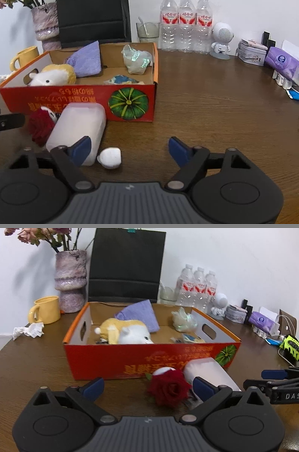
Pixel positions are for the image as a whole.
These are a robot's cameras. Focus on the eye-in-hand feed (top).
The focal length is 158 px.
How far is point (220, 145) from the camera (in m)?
0.20
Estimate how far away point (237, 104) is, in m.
0.27
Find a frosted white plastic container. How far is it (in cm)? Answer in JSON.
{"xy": [79, 129], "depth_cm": 19.3}
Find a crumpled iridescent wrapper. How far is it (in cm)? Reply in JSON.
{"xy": [136, 59], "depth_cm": 35.8}
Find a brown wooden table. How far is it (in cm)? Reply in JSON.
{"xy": [214, 97], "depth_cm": 29.7}
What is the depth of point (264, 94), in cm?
29.5
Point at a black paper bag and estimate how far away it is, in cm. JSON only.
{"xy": [92, 6], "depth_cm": 44.6}
